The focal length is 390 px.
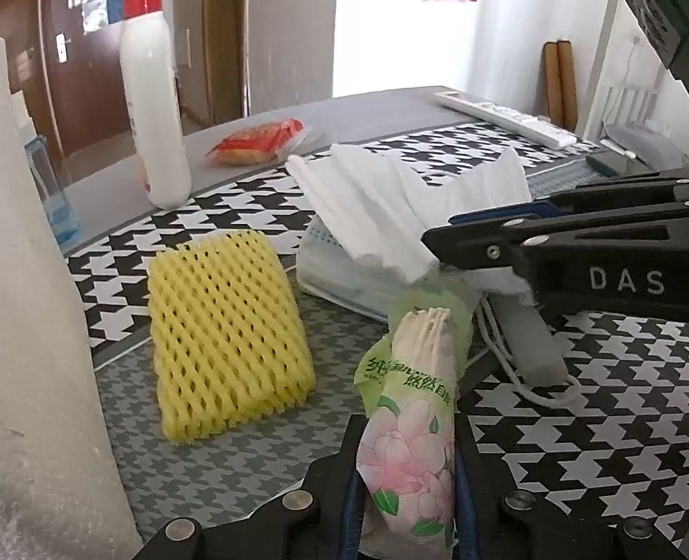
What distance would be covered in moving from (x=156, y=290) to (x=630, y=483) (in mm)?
234

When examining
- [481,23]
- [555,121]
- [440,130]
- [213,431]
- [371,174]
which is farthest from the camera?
[555,121]

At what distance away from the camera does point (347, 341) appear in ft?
0.569

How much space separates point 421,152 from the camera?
342 mm

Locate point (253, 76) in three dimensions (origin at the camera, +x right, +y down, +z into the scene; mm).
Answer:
(-493, -1037, 1769)

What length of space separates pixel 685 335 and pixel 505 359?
0.134 meters

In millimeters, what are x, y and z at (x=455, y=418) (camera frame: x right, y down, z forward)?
(31, 40, 104)

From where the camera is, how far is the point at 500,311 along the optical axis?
0.569 ft

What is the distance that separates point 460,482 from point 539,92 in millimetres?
2460

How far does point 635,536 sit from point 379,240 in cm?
12.6

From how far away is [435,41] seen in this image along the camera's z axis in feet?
4.490

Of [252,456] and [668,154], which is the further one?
[668,154]

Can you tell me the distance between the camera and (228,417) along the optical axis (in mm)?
136

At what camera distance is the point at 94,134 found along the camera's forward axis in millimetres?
2840

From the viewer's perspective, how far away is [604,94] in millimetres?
1112

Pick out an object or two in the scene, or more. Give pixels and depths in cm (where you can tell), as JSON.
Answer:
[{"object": "flowered tissue pack", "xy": [411, 423], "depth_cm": 9.0}, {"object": "yellow foam net", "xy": [226, 328]}]

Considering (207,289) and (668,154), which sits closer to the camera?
(207,289)

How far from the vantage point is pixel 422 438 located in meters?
0.088
